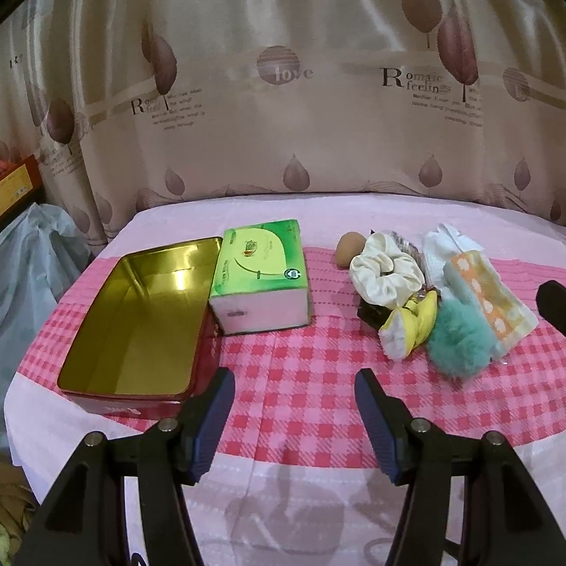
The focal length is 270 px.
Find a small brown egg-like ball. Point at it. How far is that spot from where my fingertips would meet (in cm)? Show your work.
Where the fingertips would meet: at (292, 369), depth ≈ 13.1 cm
Small brown egg-like ball: at (352, 242), depth ≈ 34.0 cm
Ahead = object depth - fingertip depth = 34.0 - 13.1 = 20.9 cm
Right of the fingertips ≈ 7.9 cm
Down from the fingertips ≈ -10.9 cm
Distance = sqrt(ahead^2 + right^2 + down^2) = sqrt(20.9^2 + 7.9^2 + (-10.9)^2) = 24.9 cm
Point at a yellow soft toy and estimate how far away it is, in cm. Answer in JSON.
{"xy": [408, 325], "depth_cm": 21.6}
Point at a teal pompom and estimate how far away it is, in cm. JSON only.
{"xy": [461, 342], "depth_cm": 19.1}
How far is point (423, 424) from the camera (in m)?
0.07
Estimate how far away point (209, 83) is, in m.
0.38
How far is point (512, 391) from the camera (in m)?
0.20
